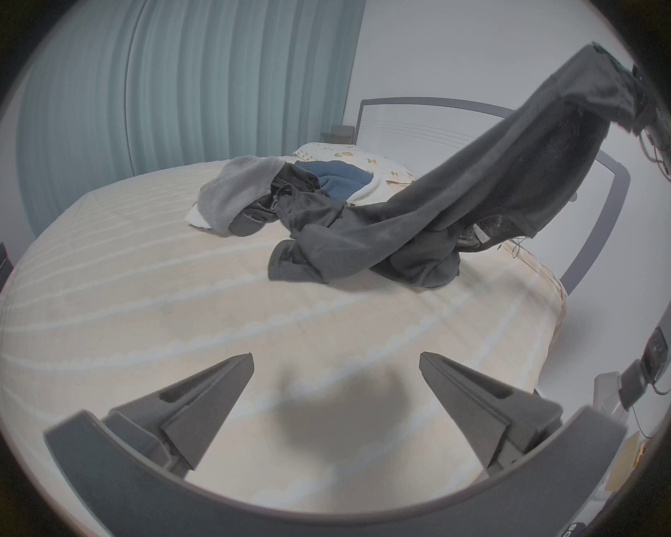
camera depth of pixel (199, 230) (centimetres)	30.4
pixel (197, 227) depth from viewpoint (centimetres)	31.1
pixel (323, 223) camera distance (centimetres)	33.0
closer: pixel (480, 291) or pixel (288, 305)	pixel (288, 305)
pixel (381, 106) depth (centimetres)	85.7
